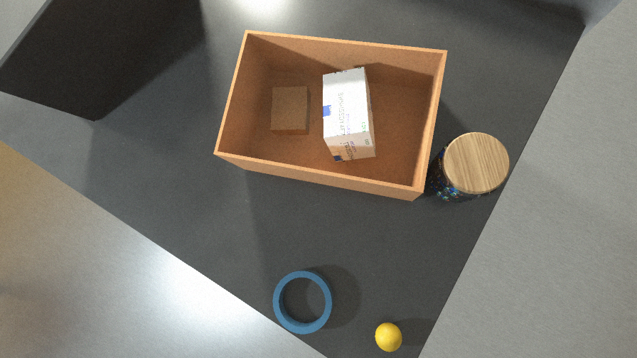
[request] Estimate the camera's range to the box near (290, 111). Roughly is fine.
[reply] Roughly 56 centimeters from the viewpoint.
[request] How far from the camera would you say the laptop near (84, 52) is? Roughly is fine.
[reply] I'd say 54 centimeters.
[request] How far does the camera sit from the jar near (468, 167)? Roughly is fine.
[reply] About 42 centimeters.
